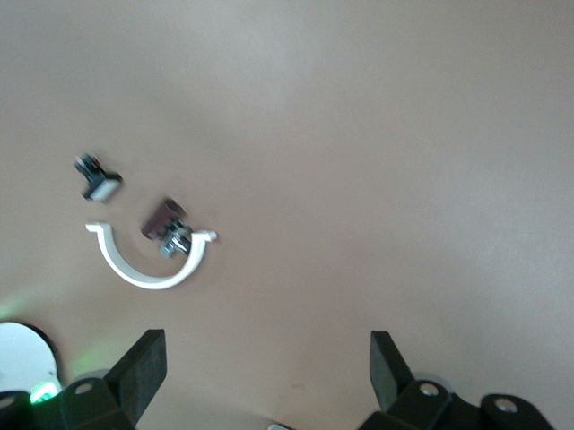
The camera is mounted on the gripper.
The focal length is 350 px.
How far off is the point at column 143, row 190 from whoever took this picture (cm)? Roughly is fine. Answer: 52 centimeters.
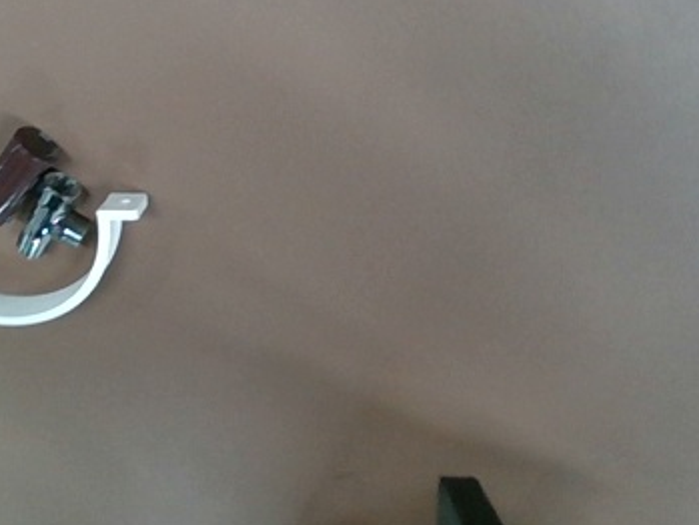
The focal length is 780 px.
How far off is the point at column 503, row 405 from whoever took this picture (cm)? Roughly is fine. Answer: 57 centimeters.
